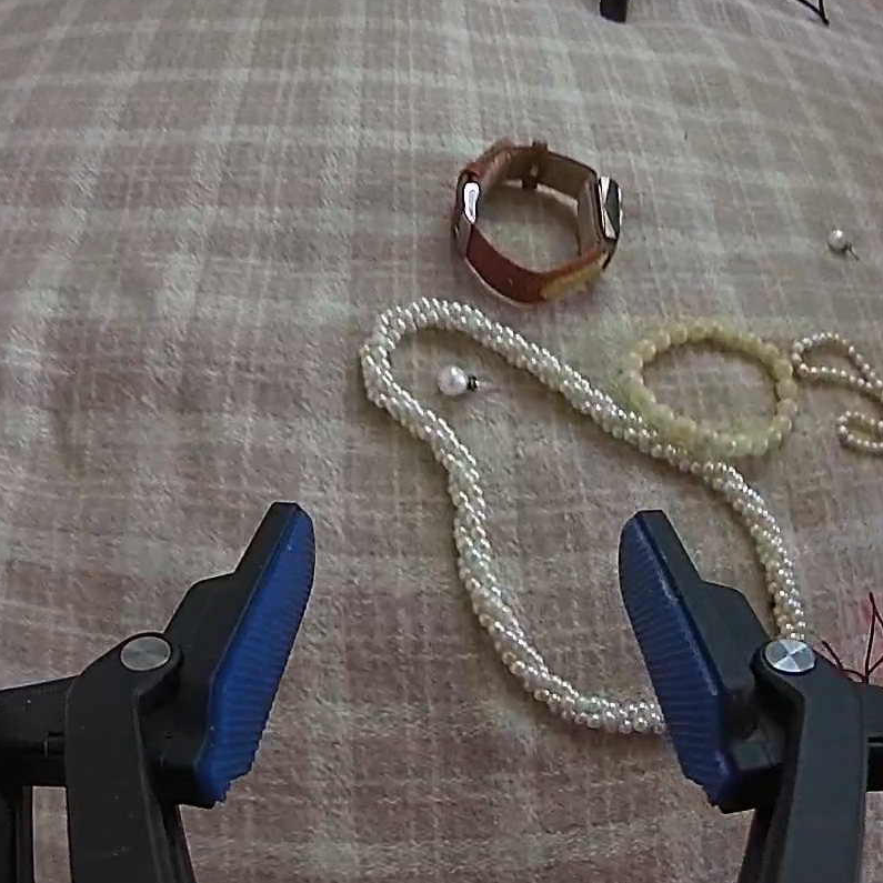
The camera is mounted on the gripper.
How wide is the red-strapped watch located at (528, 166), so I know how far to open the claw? I'd say 5.5 cm.
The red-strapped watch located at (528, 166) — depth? Somewhere near 24.2 cm.
